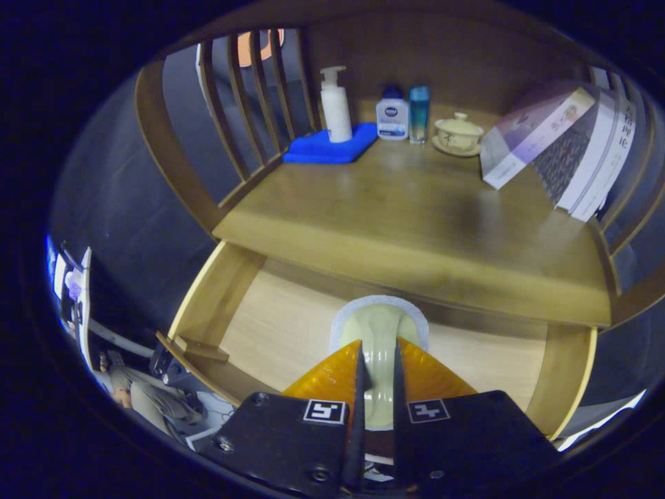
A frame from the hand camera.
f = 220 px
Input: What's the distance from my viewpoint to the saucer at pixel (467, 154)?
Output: 284 millimetres.
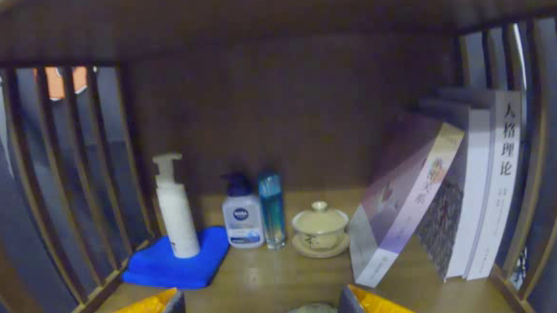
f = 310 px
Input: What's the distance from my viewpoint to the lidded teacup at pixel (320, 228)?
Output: 419 millimetres.
